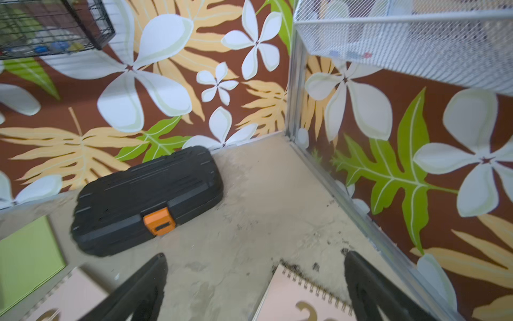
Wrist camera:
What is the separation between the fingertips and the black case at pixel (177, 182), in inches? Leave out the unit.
11.2

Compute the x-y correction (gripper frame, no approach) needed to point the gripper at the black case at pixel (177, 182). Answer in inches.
left by 5.9, then down by 3.8

